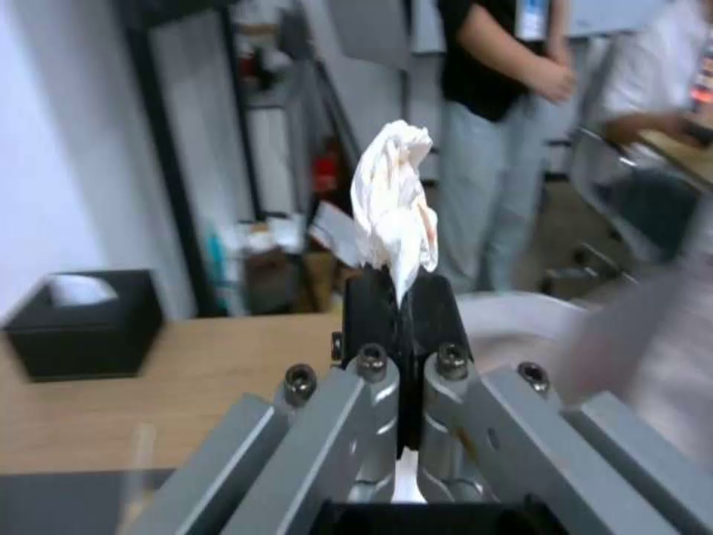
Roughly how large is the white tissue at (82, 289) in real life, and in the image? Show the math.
Physical span ≈ 10.5 cm
Edges: (50, 291), (111, 288)
Span in pixels = sqrt((111 - 50)^2 + (291 - 288)^2) = 61 px
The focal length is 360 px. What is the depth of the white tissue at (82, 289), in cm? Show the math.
Depth = focal length * physical span / span in pixels = 360 * 10.5 / 61 = 62.0 cm
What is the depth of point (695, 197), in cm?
110.9
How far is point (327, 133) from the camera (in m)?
2.75
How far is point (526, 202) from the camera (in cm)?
139.7
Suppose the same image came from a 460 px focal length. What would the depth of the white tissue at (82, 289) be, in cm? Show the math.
Depth = focal length * physical span / span in pixels = 460 * 10.5 / 61 = 79.2 cm
